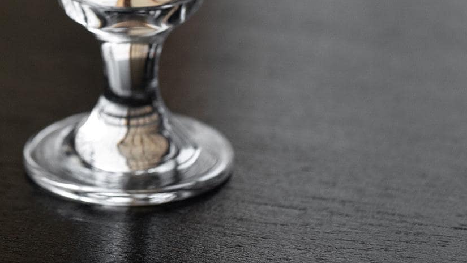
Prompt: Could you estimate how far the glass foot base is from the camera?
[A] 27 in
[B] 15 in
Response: [B] 15 in

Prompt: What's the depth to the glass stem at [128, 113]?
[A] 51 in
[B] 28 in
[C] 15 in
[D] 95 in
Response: [C] 15 in

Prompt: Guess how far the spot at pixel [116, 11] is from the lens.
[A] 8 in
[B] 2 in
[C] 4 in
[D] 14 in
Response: [D] 14 in

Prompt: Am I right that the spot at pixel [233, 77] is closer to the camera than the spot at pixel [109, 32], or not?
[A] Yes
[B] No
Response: [B] No

